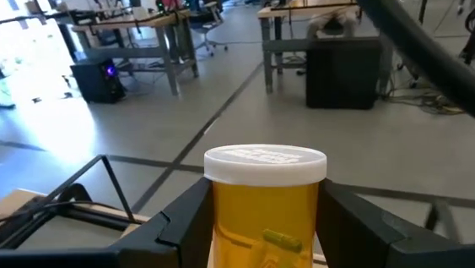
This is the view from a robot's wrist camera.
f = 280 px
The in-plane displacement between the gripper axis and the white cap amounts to 0.9 cm left and 2.0 cm up.
